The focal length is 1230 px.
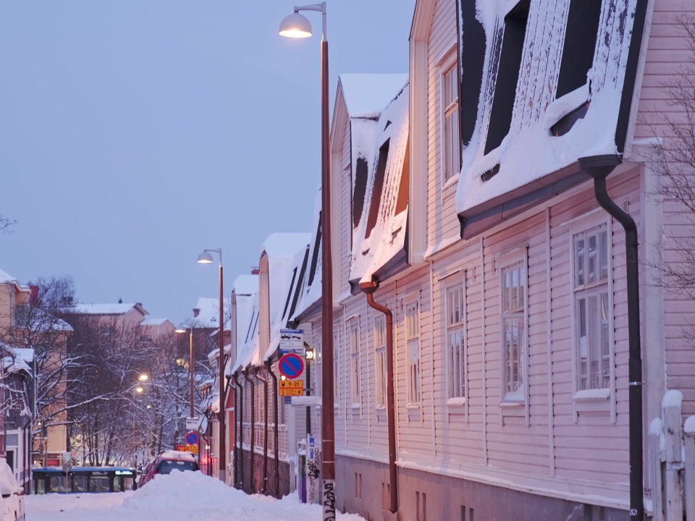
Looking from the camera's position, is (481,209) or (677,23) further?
(481,209)

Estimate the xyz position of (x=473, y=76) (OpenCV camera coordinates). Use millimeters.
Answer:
(1591, -2320, 15508)

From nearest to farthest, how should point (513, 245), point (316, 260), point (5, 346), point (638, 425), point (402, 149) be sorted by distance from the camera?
point (638, 425), point (513, 245), point (402, 149), point (316, 260), point (5, 346)

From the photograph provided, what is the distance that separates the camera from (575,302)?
12.4 metres

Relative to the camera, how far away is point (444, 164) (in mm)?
17725

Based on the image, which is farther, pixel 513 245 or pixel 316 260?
pixel 316 260

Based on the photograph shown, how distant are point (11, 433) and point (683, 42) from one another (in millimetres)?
51346

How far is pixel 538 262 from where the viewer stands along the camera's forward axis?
13.6 meters

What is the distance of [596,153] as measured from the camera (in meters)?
10.3

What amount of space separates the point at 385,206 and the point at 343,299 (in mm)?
5643

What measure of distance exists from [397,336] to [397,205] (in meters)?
2.64

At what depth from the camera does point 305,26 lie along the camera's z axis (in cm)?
1862

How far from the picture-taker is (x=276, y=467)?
130 ft

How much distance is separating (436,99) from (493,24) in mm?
3490

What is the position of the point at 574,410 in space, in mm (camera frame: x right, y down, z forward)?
(2256, 1493, 12245)

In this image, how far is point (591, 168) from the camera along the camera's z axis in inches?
412

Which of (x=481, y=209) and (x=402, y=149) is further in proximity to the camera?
(x=402, y=149)

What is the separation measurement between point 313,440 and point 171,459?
1963 cm

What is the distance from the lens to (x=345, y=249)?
26.8m

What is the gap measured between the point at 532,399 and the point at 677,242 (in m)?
3.63

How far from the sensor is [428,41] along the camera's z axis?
19.1 metres

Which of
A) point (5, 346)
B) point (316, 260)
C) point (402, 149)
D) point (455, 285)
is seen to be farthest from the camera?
point (5, 346)

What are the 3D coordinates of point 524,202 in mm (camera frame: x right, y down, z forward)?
(1808, -595, 12579)
